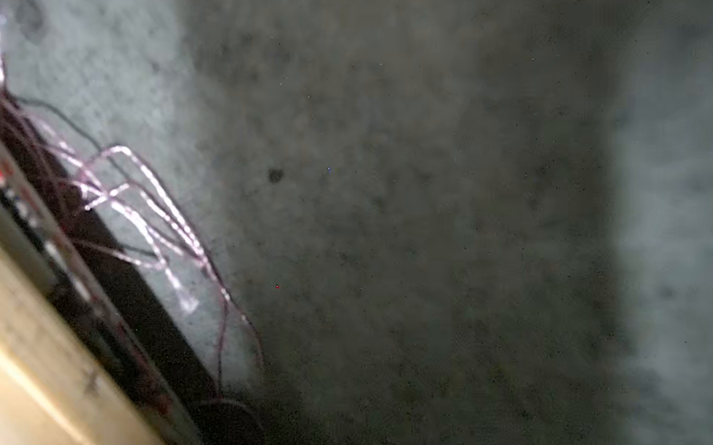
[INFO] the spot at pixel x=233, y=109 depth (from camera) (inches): 2.7
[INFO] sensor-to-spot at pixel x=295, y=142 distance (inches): 2.8
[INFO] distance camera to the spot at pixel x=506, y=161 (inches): 2.7
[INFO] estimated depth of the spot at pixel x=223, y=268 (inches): 3.2
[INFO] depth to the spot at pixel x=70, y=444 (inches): 2.6
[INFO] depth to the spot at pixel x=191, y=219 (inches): 3.1
